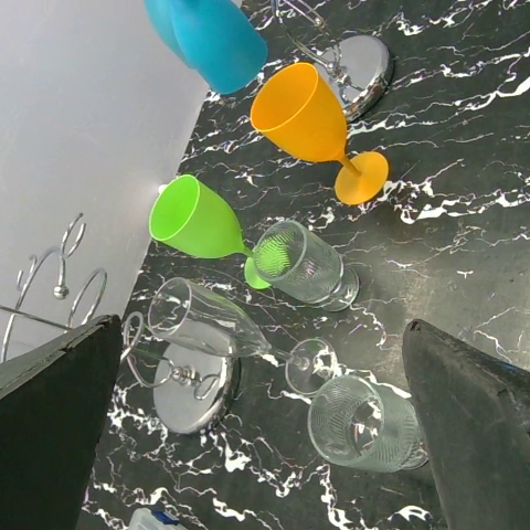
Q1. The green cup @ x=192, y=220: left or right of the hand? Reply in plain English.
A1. In the photo, the green cup @ x=192, y=220 is found to the left of the gripper.

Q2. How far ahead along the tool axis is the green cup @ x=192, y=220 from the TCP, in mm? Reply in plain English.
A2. Measured along the approach axis, the fingertips are short of the green cup @ x=192, y=220 by 285 mm.

